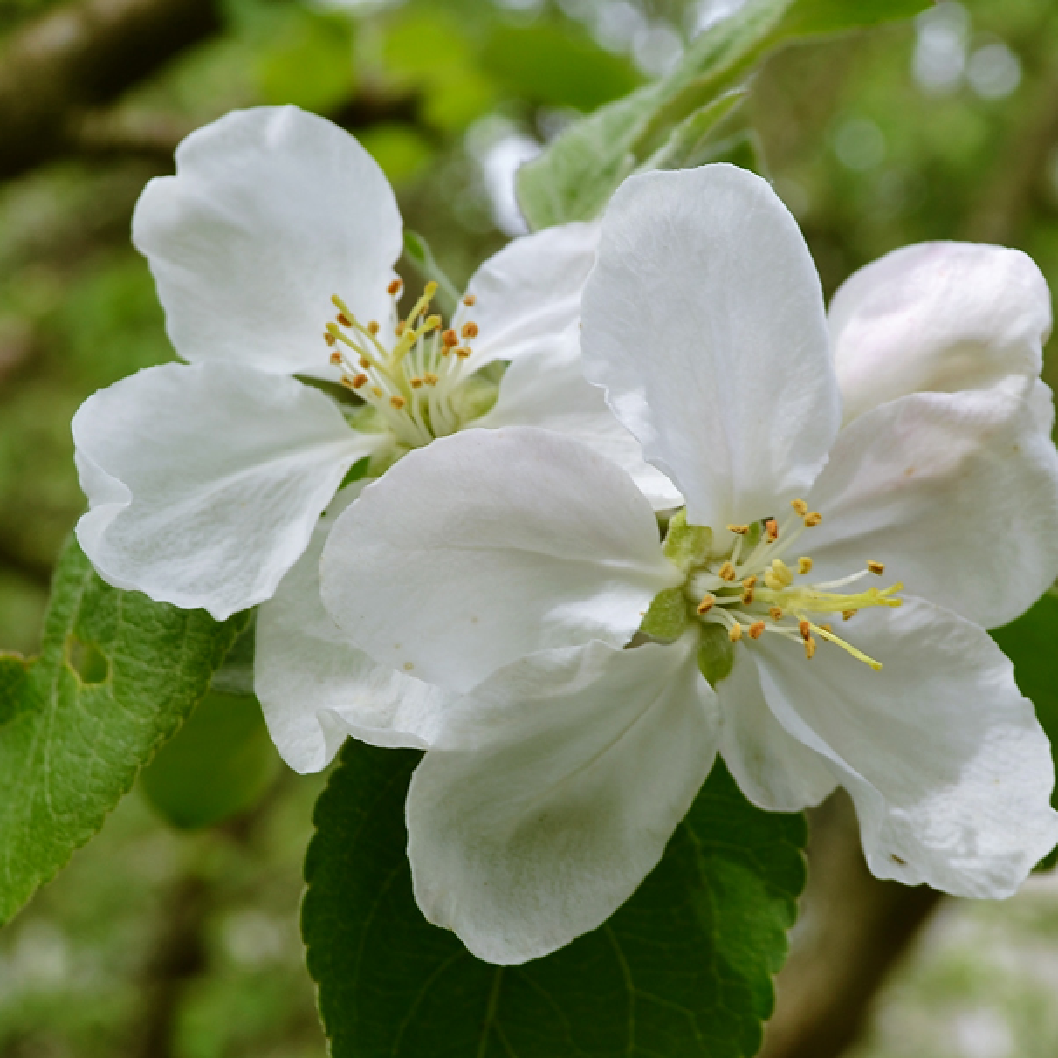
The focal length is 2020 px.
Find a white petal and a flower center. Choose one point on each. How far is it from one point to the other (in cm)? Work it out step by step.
White petal: at (711, 337), depth ~ 12.0 cm
Flower center: at (760, 590), depth ~ 12.7 cm
Gap across the image ~ 1.5 cm
Depth gap = 12.7 - 12.0 = 0.7 cm
Total distance = sqrt(gap across the image**2 + depth gap**2) = sqrt(1.5**2 + 0.7**2) = 1.7 cm
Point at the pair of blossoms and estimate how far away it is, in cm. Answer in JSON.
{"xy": [577, 535], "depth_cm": 12.0}
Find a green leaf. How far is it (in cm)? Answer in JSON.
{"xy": [46, 742], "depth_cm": 12.9}
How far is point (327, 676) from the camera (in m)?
0.12
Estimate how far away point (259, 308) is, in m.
0.14
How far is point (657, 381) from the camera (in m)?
0.12
